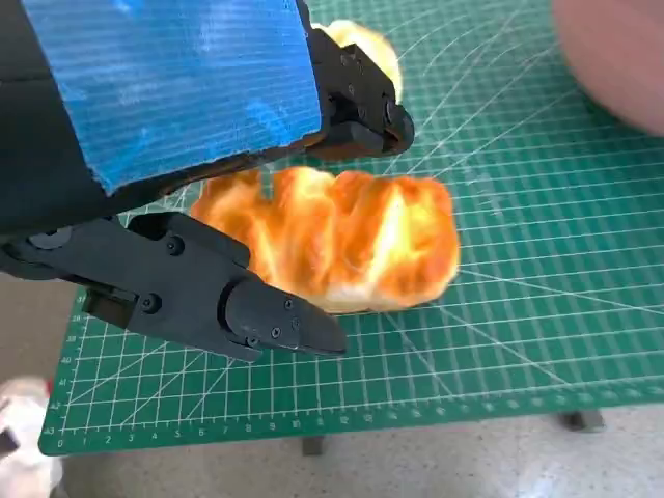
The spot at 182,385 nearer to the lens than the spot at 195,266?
No.
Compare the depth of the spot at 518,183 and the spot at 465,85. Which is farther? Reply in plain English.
Between the spot at 518,183 and the spot at 465,85, the more distant from the lens is the spot at 465,85.
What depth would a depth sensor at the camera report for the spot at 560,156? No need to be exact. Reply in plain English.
The spot at 560,156 appears at a camera distance of 9 inches.
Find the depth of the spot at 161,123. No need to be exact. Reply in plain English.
From the lens, the spot at 161,123 is about 2 inches away.
